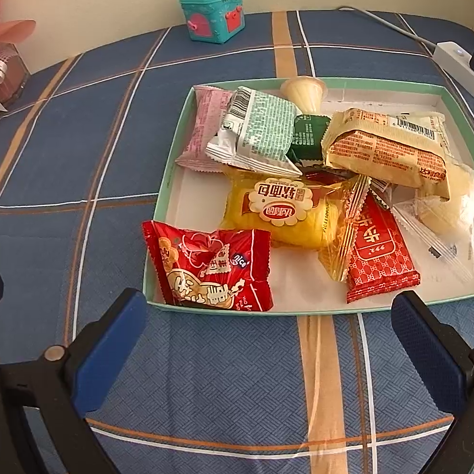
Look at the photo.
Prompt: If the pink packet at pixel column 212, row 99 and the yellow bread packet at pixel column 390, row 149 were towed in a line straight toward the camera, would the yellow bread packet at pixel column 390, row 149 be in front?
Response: yes

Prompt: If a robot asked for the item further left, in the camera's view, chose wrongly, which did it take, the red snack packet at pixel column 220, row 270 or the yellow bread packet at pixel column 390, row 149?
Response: the yellow bread packet

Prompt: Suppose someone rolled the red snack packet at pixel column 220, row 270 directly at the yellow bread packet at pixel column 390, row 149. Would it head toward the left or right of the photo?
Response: right

